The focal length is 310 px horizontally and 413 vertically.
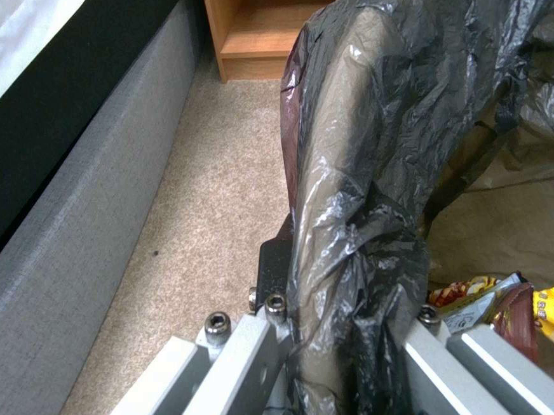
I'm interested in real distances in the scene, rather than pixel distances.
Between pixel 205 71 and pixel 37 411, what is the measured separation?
0.71m

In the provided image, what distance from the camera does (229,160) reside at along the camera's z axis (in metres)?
0.72

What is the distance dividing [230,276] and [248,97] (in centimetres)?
40.6

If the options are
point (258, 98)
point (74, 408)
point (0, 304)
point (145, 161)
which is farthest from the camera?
point (258, 98)

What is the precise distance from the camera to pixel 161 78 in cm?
69.3

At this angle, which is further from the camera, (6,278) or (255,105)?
(255,105)

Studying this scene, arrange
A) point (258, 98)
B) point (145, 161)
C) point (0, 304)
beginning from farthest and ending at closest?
1. point (258, 98)
2. point (145, 161)
3. point (0, 304)

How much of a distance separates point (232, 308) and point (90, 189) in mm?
274

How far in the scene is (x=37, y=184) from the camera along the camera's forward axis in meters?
0.45

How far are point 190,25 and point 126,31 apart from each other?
300 millimetres

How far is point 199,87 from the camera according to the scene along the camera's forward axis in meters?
0.87

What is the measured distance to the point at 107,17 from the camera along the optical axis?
1.751 feet

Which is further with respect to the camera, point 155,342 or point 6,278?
point 155,342

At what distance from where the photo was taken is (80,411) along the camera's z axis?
0.49 metres

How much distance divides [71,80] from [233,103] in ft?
1.33

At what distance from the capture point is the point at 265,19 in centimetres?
87.9

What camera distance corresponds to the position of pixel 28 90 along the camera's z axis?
0.41 m

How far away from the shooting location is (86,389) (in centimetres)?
50.5

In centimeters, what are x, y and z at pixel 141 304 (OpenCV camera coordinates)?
(-24.7, 13.4, 57.1)

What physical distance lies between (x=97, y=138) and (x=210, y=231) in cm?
23.5

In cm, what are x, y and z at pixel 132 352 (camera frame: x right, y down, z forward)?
(-24.5, 18.5, 52.8)

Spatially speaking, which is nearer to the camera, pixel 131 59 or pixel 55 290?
pixel 55 290

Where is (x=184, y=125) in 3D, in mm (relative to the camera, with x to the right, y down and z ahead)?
(-237, -158, 799)
